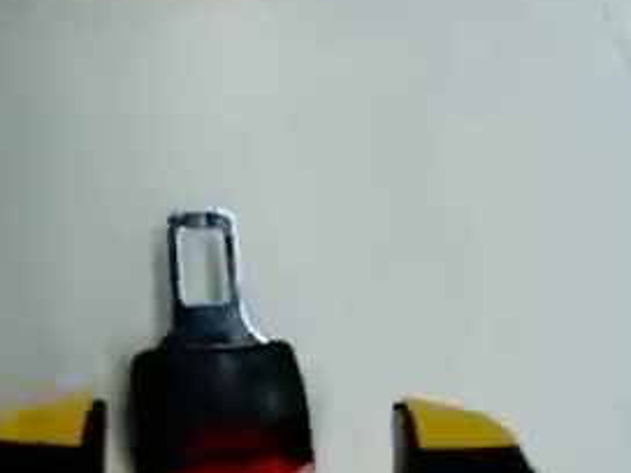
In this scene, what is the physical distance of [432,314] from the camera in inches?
7.23

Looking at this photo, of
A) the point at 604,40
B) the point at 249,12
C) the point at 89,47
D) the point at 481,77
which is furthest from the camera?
the point at 604,40

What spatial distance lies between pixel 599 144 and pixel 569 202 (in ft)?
0.197

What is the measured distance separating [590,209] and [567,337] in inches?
2.86

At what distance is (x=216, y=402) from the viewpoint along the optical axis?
0.114 meters

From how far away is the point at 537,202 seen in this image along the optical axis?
0.221 metres

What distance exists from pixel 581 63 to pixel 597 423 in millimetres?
217

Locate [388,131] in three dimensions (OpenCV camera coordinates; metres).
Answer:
(0.031, -0.043, 0.199)

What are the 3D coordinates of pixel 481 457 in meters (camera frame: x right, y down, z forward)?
(0.034, 0.043, 0.085)

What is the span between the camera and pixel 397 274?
0.183 m

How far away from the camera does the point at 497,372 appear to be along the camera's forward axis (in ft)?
0.616

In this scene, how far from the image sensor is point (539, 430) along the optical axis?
0.617ft

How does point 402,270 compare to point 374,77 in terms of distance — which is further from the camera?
point 374,77

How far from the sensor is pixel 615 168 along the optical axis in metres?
0.258

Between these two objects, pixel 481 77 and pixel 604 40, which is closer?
pixel 481 77

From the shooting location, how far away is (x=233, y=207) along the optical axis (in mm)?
167

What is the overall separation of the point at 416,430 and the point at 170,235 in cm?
9.9

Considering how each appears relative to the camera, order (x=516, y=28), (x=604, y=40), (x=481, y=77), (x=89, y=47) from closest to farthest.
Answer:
(x=89, y=47)
(x=481, y=77)
(x=516, y=28)
(x=604, y=40)

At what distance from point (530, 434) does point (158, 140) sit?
0.193m

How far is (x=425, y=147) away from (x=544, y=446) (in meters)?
0.143

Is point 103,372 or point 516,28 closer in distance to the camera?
point 103,372

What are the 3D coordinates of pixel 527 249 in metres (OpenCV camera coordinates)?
(0.098, 0.007, 0.210)

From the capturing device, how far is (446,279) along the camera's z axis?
0.623ft
